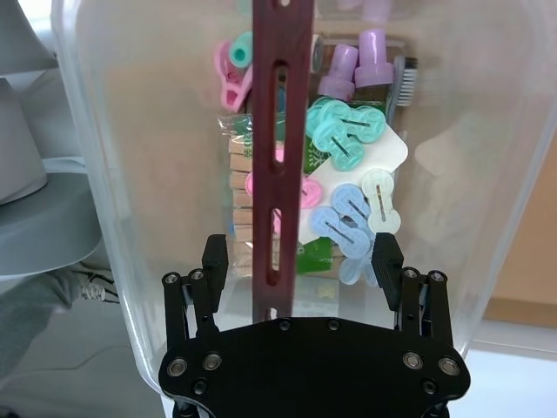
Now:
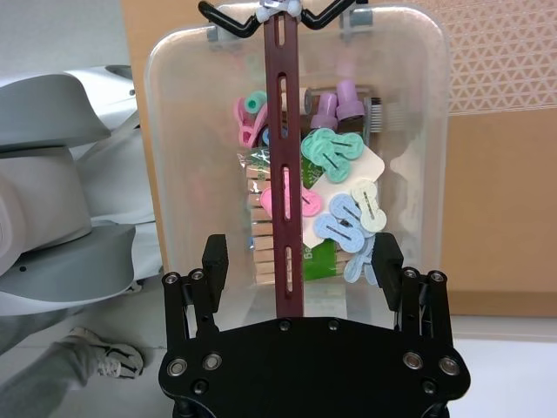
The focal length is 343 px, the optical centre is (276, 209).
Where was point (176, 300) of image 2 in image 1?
on the gripper
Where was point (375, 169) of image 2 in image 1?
[395, 156]
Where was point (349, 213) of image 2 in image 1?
[355, 209]
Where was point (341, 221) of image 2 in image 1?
[343, 217]
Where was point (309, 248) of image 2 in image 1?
[301, 243]
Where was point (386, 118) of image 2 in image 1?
[421, 89]
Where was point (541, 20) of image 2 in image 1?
out of view
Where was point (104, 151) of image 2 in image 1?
[57, 82]
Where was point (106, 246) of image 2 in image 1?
[61, 210]
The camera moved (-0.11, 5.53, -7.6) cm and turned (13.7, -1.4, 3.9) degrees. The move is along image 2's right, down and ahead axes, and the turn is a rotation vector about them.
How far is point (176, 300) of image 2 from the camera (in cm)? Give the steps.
Match in image 1: it moves with the camera, so can't triangulate
Depth ≈ 14.6 cm
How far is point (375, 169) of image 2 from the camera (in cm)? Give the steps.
Match in image 1: (395, 156)
Lens distortion: small
With the camera's turn undone = (395, 156) rotated by (-13.7, 1.4, -3.9) degrees = (402, 230)
Disparity in y = 230 − 169 = 61 px
Pixels from centre = 230 − 209 = 21 px
Depth = (focal length × move down − pixels from centre × move ahead) ÷ disparity = (343 × 5.53 − 21 × (-7.6)) ÷ 61 = (1896.79 − (-159.6)) ÷ 61 = 2056.39 ÷ 61 = 33.7 cm
